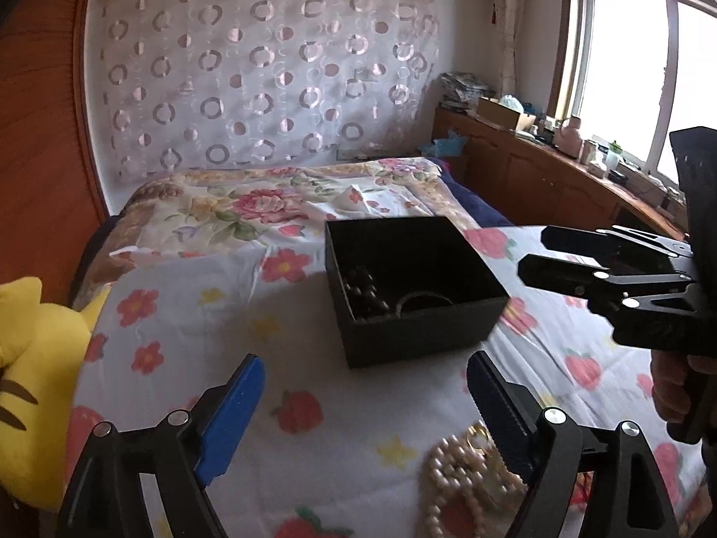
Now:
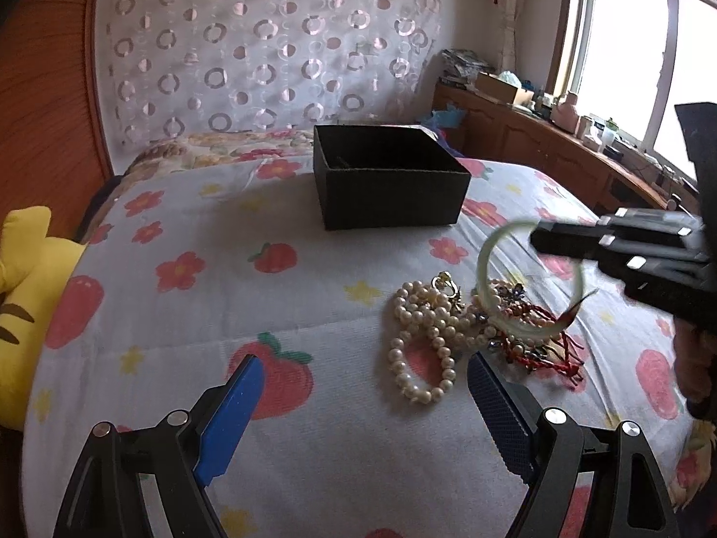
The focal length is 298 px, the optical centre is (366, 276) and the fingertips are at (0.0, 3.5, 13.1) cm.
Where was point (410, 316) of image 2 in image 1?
[447, 484]
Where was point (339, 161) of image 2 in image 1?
[360, 273]
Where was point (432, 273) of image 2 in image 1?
[465, 421]
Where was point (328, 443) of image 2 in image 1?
out of view
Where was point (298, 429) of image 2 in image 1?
out of view
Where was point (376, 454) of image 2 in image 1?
out of view
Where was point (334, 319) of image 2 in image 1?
[370, 489]
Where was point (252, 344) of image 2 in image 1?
[292, 521]
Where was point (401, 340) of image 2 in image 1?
[438, 508]
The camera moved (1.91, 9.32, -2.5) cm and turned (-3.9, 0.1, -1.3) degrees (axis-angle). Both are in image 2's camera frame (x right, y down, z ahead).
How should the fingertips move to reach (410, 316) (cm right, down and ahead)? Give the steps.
In image 1: (447, 484)
Lens distortion: too large to triangulate
Depth by eye ≈ 18.0 cm
Right of the camera = (x - centre x) * depth / focal length = (410 - 366) * 18.0 / 298 = 2.7 cm
Down from the camera = (y - centre y) * depth / focal length = (316 - 276) * 18.0 / 298 = 2.4 cm
From the fingertips = (right, down, depth) - fingertips = (2.7, 2.4, 18.0) - (0.0, 3.5, 13.1) = (2.7, -1.1, 4.9) cm
If I closed now, would that point be between the fingertips? no
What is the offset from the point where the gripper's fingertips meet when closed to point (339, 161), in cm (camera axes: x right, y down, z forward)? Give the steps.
In image 1: (360, 273)
Lens distortion: too large to triangulate
Depth by eye ≈ 31.3 cm
Right of the camera ≈ -3.0 cm
Down from the camera ≈ -12.8 cm
From the fingertips = (right, down, depth) - fingertips = (-3.0, -12.8, 31.3) - (0.0, 3.5, 13.1) = (-3.0, -16.3, 18.2) cm
If I closed now, would that point be between the fingertips? no
